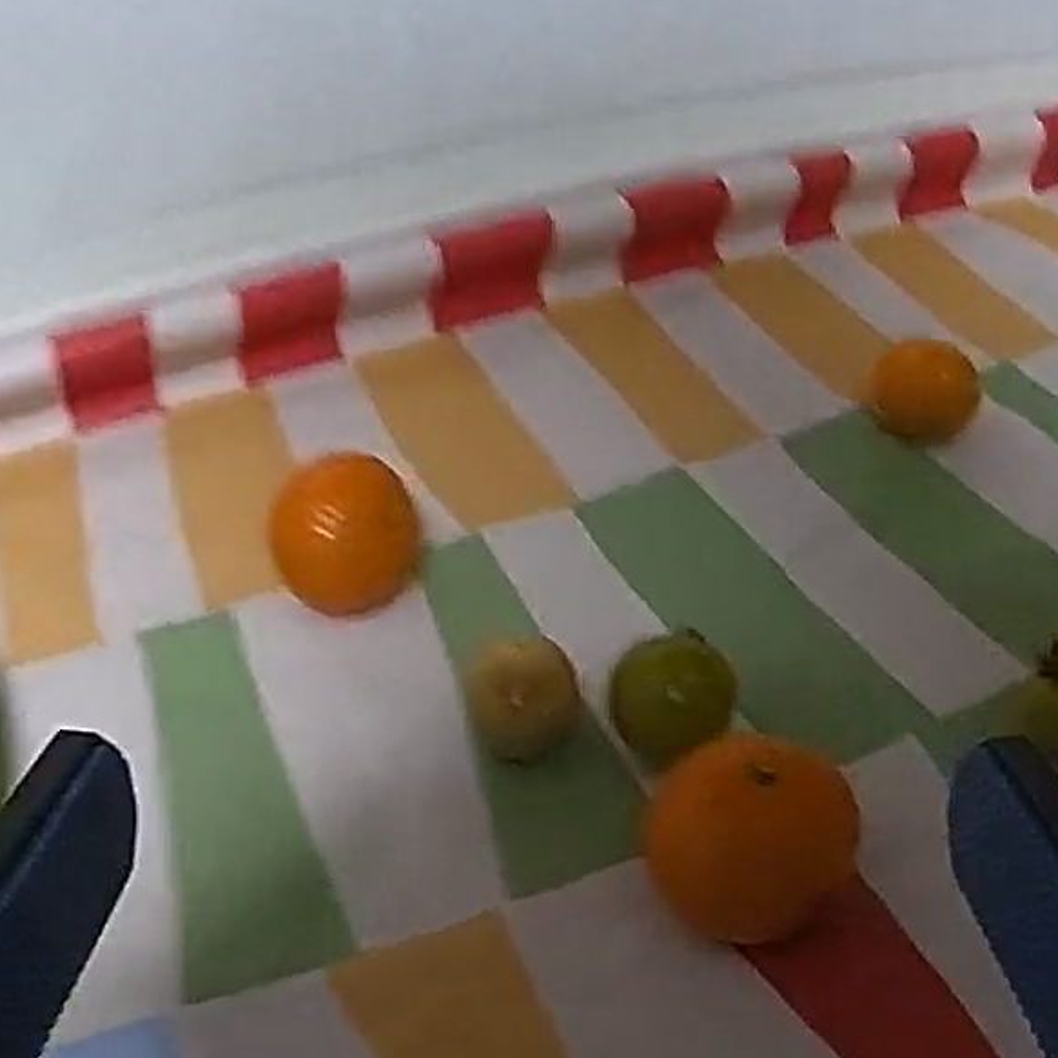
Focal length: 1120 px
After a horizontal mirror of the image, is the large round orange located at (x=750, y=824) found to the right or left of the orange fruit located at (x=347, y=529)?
Left

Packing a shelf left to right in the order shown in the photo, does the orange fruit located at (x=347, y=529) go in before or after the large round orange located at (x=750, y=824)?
Before

